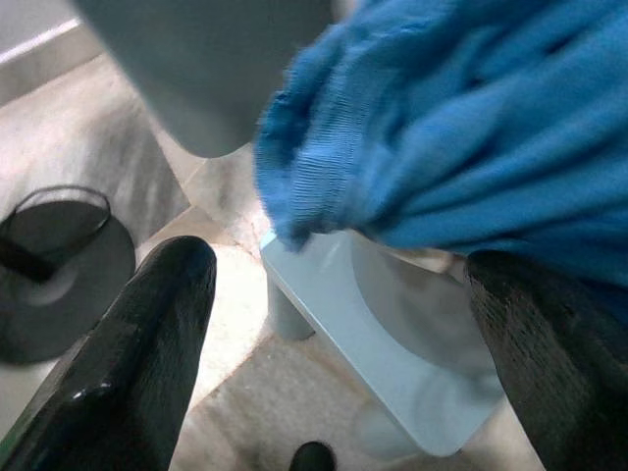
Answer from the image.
**Question:** Next, the distance between the surface at (x=303, y=127) and the surface at (x=22, y=148).
(A) 33 centimetres
(B) 58 centimetres
(C) 104 centimetres
**Answer:** C

**Question:** Who's closer to the camera, the surface at (x=508, y=183) or the surface at (x=331, y=322)?
(A) the surface at (x=508, y=183)
(B) the surface at (x=331, y=322)
**Answer:** A

**Question:** Estimate the camera's range to the surface at (x=22, y=148).
(A) 88 centimetres
(B) 251 centimetres
(C) 148 centimetres
(D) 425 centimetres
**Answer:** A

